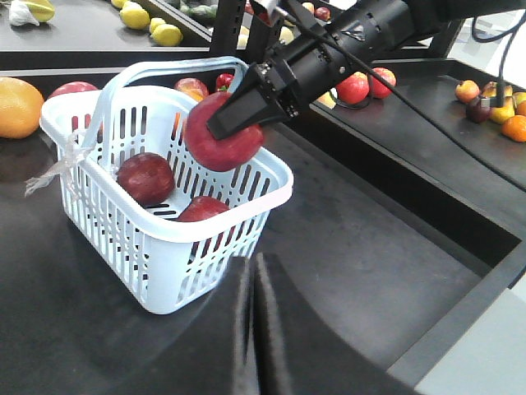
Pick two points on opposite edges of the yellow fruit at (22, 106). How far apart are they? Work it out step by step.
Actual span ≈ 8.8 cm
Edges: (22, 80), (22, 137)
Span in pixels = 137 - 80 = 57 px
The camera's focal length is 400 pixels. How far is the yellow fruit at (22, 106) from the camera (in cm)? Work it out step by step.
Depth = focal length * actual span / span in pixels = 400 * 8.8 / 57 = 61.8 cm
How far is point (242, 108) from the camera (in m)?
0.371
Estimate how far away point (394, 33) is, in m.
0.372
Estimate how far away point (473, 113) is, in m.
1.283
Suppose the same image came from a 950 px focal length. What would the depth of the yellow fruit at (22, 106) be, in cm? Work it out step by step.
Depth = focal length * actual span / span in pixels = 950 * 8.8 / 57 = 146.7 cm
